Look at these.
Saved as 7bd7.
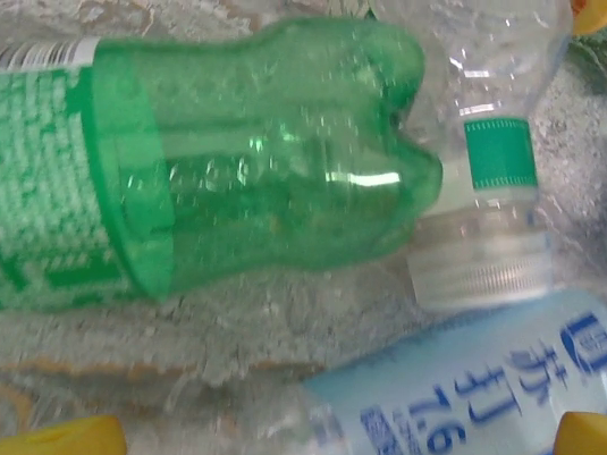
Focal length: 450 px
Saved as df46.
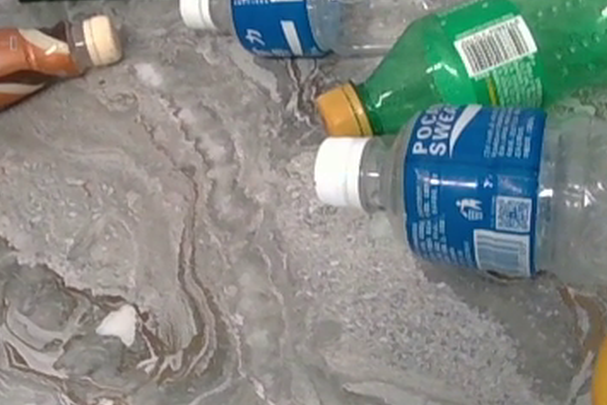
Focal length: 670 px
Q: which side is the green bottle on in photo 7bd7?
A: left
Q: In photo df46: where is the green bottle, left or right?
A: right
